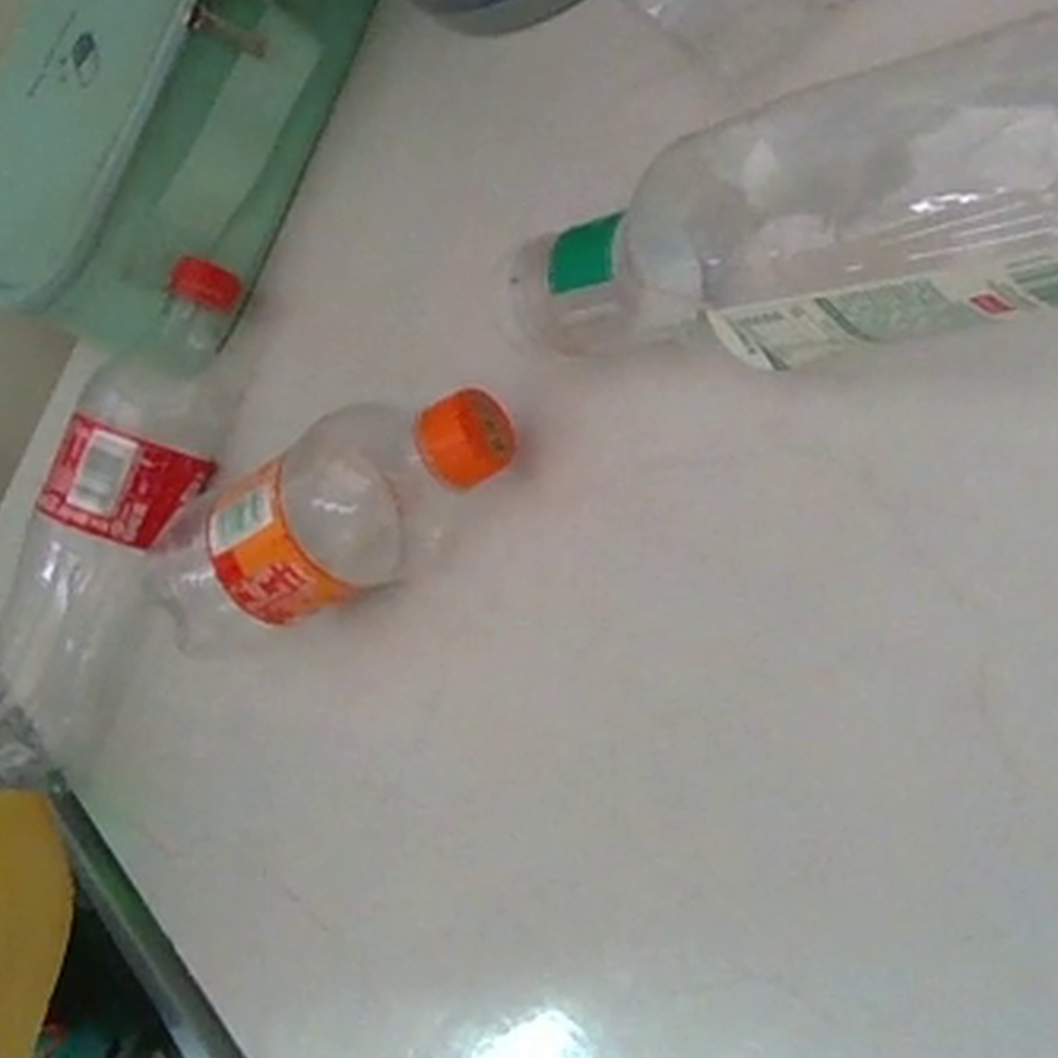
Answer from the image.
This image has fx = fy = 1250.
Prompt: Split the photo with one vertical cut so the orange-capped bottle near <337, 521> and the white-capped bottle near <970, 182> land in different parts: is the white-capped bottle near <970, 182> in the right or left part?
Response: right

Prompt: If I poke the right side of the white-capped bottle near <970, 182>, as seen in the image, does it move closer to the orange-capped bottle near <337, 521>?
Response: yes

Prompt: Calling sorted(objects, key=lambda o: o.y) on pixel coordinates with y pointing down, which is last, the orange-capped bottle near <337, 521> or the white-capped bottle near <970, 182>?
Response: the orange-capped bottle

